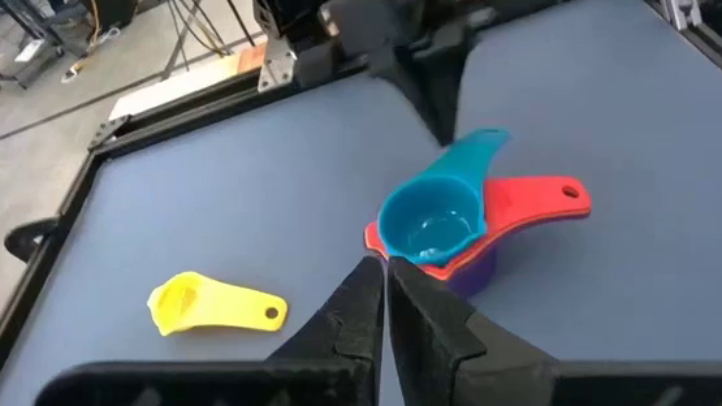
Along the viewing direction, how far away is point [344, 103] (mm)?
503 millimetres
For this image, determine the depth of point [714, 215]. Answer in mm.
284 millimetres
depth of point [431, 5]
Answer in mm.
272 millimetres
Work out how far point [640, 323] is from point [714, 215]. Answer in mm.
95 millimetres
